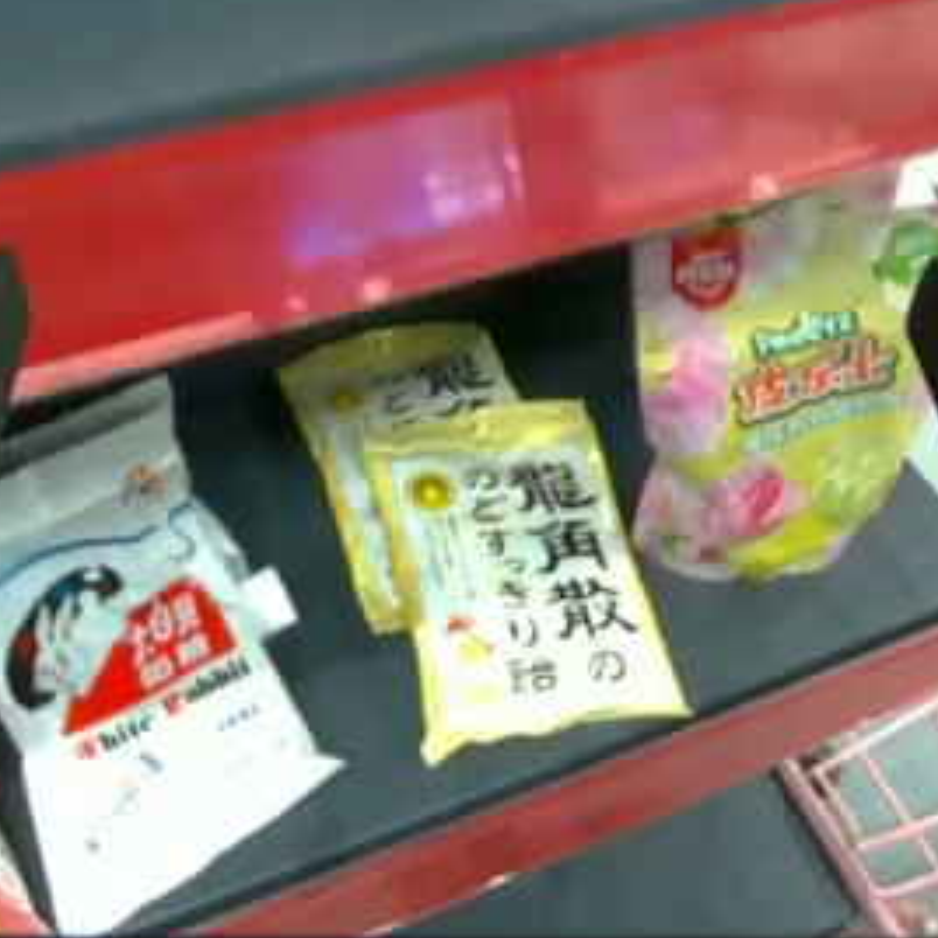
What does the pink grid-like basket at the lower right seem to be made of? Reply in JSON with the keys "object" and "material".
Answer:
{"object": "pink grid-like basket", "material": "metal wire, possibly coated"}
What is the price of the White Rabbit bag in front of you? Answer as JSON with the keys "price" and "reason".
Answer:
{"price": null, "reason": "I can't tell the price from this photo"}
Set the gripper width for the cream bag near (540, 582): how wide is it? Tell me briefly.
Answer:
roughly 12.0 centimeters
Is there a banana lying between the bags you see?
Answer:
No, there is no banana between the bags.
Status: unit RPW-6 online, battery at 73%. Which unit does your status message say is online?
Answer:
The status message says unit RPW-6 is online.
